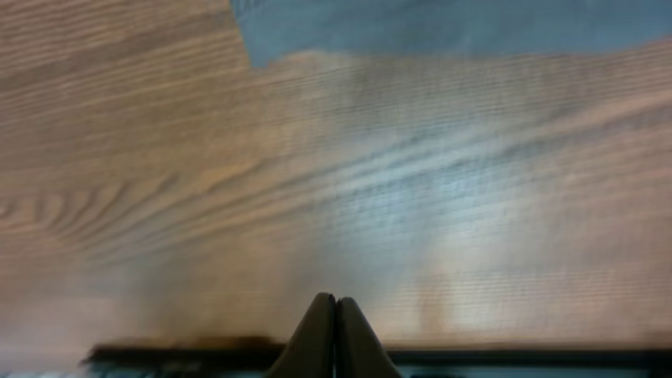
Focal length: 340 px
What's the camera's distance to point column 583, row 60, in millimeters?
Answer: approximately 166mm
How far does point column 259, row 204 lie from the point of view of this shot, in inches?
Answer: approximately 9.8in
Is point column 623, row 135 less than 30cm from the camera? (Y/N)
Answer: Y
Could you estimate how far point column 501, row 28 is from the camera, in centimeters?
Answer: approximately 16.4cm
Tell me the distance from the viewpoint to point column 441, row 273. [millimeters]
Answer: approximately 254mm
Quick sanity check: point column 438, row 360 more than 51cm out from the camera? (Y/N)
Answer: N
